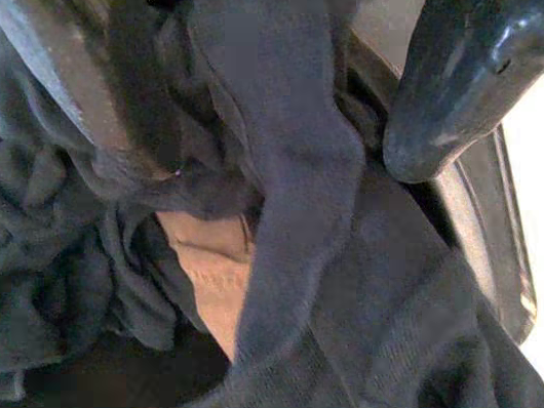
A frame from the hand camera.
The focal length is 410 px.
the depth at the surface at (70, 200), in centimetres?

~25.9 centimetres

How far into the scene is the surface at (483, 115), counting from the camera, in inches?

~2.9 inches

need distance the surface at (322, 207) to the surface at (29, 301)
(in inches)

~8.7 inches

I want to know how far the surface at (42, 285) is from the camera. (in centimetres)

~26.0 centimetres

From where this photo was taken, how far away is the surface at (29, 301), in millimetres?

~243 millimetres

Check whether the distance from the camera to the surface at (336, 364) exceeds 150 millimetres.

No

